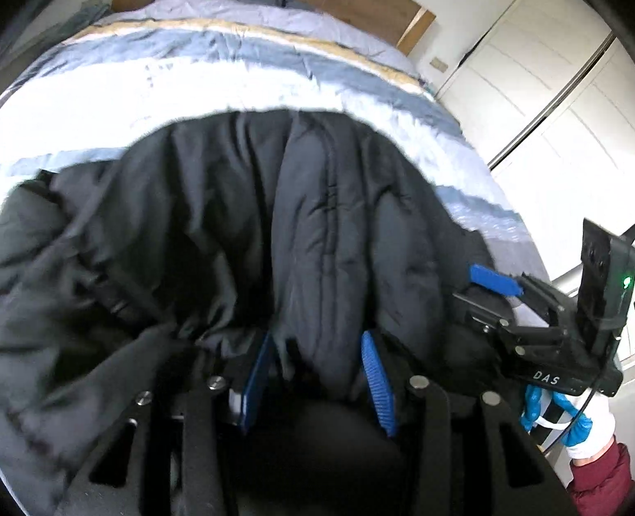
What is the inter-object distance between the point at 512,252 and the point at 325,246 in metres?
0.595

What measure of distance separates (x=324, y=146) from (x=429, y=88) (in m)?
1.906

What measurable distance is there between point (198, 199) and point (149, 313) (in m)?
0.064

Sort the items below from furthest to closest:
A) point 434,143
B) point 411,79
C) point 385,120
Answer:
1. point 411,79
2. point 434,143
3. point 385,120

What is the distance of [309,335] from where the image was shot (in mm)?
114

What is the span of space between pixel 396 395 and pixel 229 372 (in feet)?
0.178

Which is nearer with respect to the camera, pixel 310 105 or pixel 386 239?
pixel 386 239

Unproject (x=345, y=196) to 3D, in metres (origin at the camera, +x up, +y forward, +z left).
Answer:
(0.032, 0.129, -0.015)

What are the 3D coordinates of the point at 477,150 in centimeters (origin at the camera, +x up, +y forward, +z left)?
(76.4, 137.2, -111.1)

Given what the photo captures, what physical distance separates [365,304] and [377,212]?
2.02 inches

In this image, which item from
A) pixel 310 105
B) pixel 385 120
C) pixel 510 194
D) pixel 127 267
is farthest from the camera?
pixel 510 194

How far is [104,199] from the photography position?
9.5cm

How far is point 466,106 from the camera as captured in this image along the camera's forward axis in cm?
139.0

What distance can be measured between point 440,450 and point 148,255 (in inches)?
5.38

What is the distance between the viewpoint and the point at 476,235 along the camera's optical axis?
0.864 feet

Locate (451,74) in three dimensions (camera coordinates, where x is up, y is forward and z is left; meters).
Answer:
(1.503, 1.410, -1.076)

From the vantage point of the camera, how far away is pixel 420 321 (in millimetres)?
119

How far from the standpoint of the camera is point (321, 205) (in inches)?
4.95

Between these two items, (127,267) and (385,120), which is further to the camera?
(385,120)

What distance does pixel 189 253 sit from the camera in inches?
4.55

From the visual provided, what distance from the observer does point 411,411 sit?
60mm

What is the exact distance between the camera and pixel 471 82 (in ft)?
4.235

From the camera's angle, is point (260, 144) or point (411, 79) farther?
point (411, 79)
